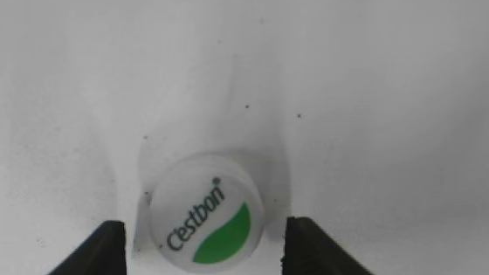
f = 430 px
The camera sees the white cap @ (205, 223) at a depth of 0.11 m.
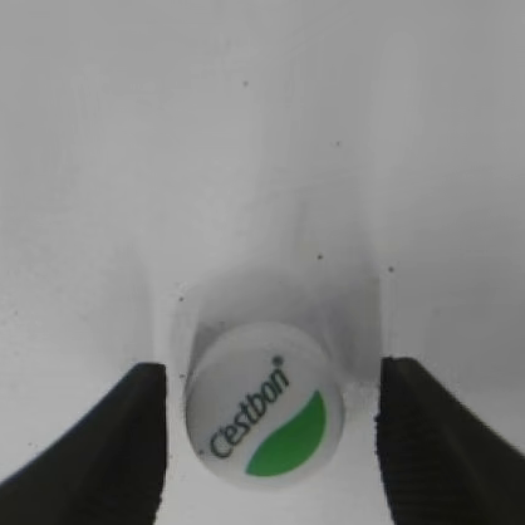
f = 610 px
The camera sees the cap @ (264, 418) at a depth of 0.11 m.
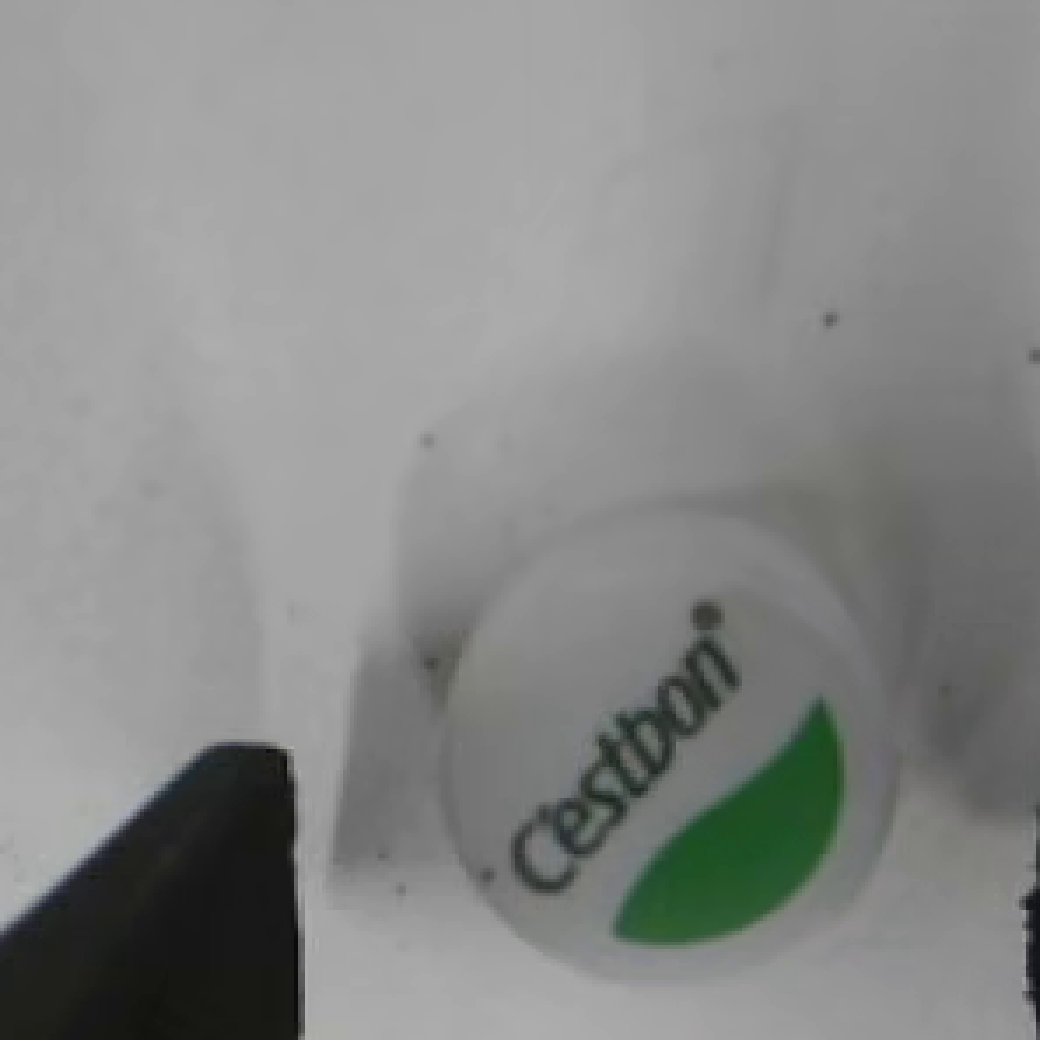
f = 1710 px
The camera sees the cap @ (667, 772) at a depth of 0.11 m.
